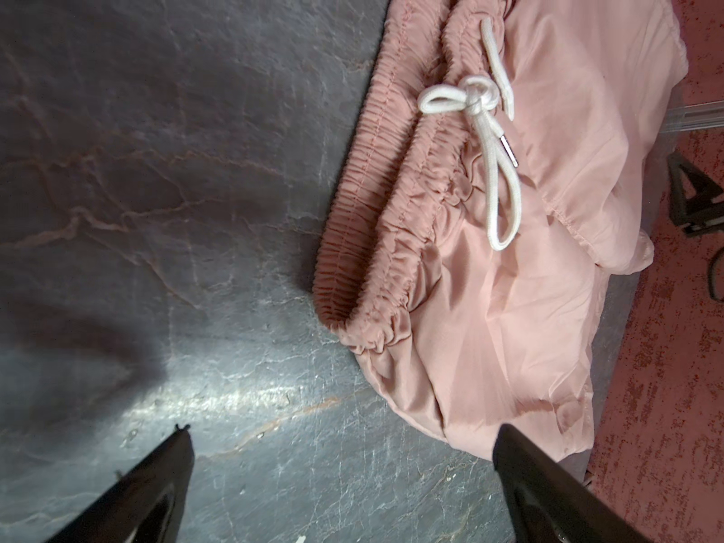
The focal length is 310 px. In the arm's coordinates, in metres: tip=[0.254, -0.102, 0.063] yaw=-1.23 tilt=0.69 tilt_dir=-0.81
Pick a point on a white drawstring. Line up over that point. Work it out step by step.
White drawstring: at (478, 95)
Where the gripper would land: (264, 368)
Offset right in the picture ≈ 0.098 m
Offset up in the picture ≈ 0.116 m
Picture right, in the arm's axes = (cos(yaw), sin(yaw)) = (cos(-1.23), sin(-1.23)) = (0.334, -0.942)
Picture up, in the arm's axes = (-sin(yaw), cos(yaw)) = (0.942, 0.334)
Move = offset right × picture right + offset up × picture up = 0.098 × (0.334, -0.942) + 0.116 × (0.942, 0.334) = (0.142, -0.054) m
New position = tip + move = (0.254, -0.102) + (0.142, -0.054) = (0.396, -0.156) m
Length of the move = √(0.142² + (-0.054)²) = 0.152 m
Lined up already (within 0.02 m)? 0.152 ≥ 0.02, so no
